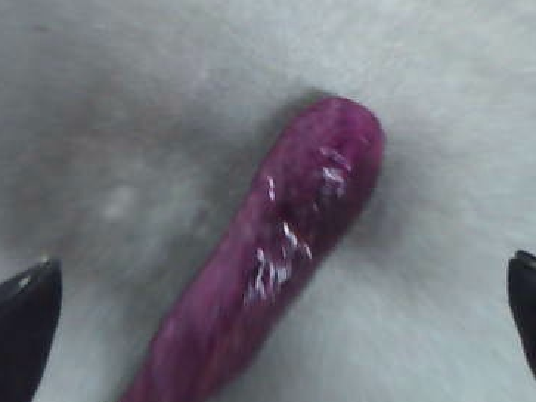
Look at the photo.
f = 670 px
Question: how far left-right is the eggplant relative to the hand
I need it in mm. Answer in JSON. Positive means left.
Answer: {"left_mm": 6}

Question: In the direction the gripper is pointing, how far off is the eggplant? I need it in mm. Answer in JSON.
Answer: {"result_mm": 96}

